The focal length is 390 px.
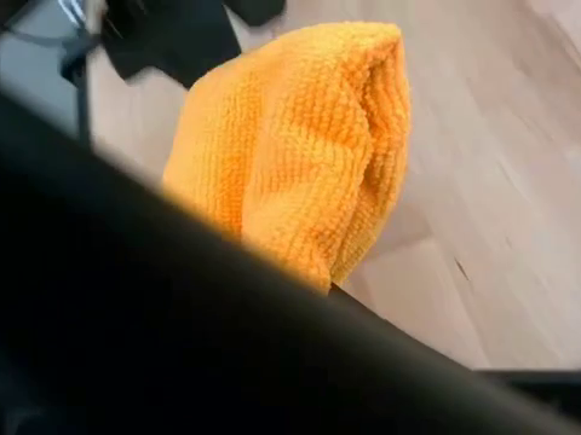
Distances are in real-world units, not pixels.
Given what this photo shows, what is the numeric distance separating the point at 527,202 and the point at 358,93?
147 millimetres

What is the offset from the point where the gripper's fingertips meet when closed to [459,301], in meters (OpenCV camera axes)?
(0.078, 0.021, 0.083)

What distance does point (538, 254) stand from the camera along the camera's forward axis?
7.32 inches

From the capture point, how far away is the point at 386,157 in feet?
0.29

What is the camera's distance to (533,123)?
0.20m

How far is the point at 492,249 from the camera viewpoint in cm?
19.4

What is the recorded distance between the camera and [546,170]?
0.638ft

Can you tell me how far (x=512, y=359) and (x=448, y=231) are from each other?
63 millimetres

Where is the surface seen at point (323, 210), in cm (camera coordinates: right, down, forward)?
(0.6, -0.1, 7.9)

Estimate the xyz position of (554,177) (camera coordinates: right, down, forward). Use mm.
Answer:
(122, -19, 192)

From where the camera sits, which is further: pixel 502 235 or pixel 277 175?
pixel 502 235

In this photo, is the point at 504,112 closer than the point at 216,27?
No

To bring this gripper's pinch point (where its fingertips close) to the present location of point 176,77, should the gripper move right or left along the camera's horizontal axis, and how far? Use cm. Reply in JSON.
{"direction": "left", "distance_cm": 5.3}

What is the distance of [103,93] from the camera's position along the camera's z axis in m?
0.37

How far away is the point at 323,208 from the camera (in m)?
0.08

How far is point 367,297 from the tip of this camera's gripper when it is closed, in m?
0.11

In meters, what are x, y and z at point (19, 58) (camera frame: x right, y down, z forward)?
(-0.340, -0.201, 0.467)

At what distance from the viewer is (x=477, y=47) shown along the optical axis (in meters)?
0.23

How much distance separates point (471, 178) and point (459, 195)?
0.034 feet

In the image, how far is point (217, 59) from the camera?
0.18m

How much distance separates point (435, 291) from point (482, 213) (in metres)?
0.04

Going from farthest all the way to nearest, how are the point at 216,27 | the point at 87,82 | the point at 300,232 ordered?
the point at 87,82 → the point at 216,27 → the point at 300,232

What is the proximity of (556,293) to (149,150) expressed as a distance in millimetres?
281

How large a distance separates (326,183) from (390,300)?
0.14m

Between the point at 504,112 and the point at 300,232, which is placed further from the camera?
the point at 504,112

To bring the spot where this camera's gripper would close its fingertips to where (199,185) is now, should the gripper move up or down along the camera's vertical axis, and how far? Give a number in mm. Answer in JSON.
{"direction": "up", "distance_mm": 27}

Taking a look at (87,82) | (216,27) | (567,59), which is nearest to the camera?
(216,27)
